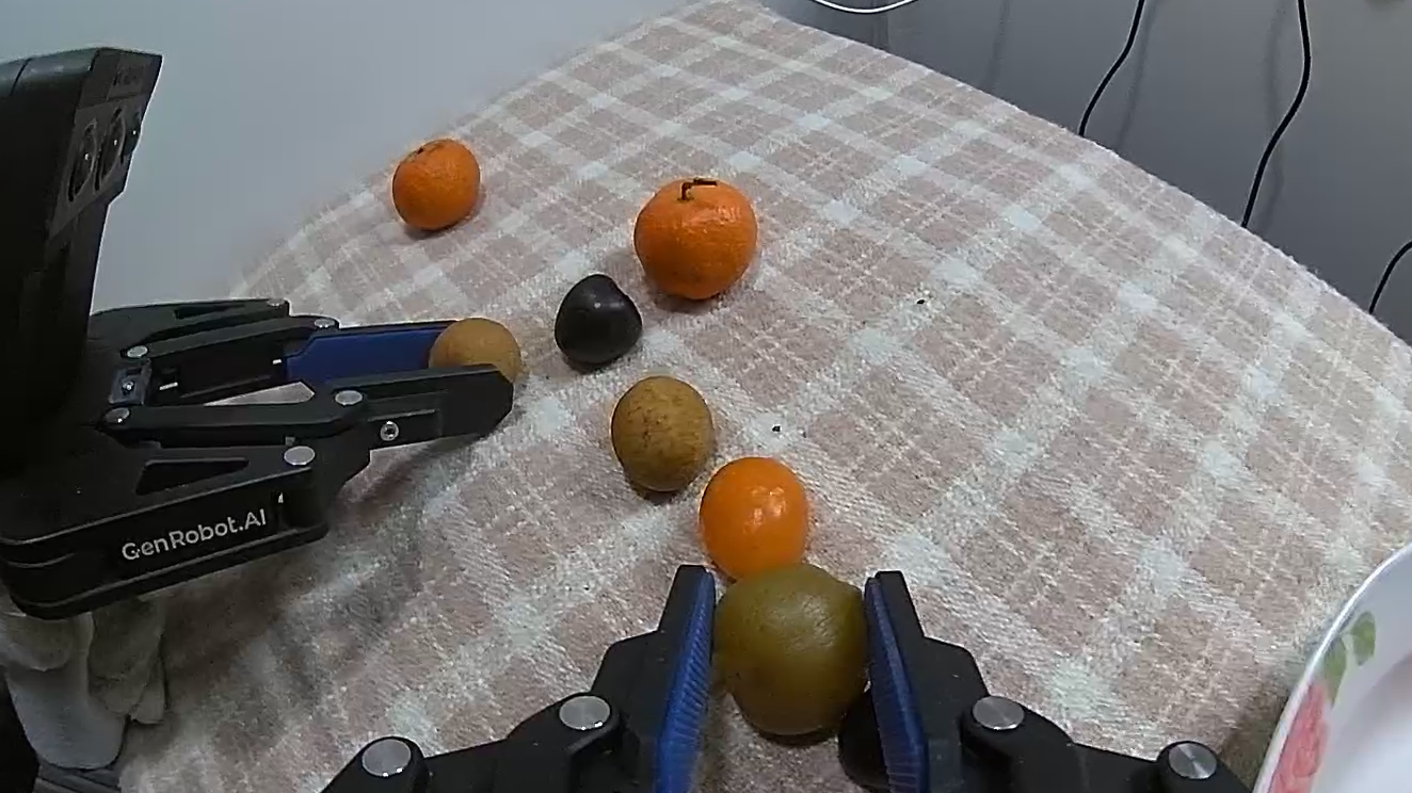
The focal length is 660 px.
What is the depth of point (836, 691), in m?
0.112
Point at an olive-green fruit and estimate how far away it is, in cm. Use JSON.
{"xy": [793, 651], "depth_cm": 11.0}
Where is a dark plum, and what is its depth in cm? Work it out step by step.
Pixel: (596, 321)
Edge pixels: (564, 356), (627, 293)
Size in the image = √((627 - 564)² + (356 - 293)²) = 89 px
Real size ≈ 2.6 cm
Depth = focal length · real size / size in the image = 660 · 2.6 / 89 = 19.3 cm
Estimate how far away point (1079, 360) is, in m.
0.174
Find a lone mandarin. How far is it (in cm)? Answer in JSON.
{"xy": [436, 182], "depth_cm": 22.0}
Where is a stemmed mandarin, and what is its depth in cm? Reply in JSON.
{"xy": [694, 241], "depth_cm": 18.0}
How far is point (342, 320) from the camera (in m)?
0.208
